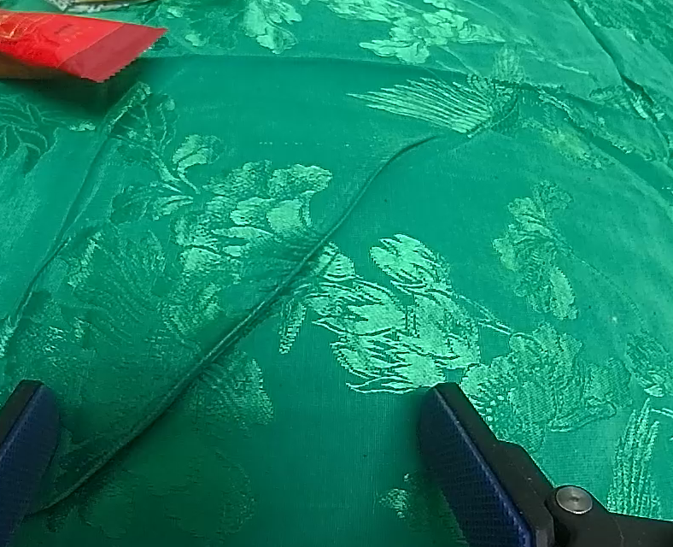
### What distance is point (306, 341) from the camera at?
5.2 inches

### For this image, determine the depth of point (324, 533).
4.2 inches

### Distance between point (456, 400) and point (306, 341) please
1.6 inches

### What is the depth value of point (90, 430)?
4.3 inches

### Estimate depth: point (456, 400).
4.3 inches

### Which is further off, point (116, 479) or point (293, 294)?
point (293, 294)

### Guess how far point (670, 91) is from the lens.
9.7 inches

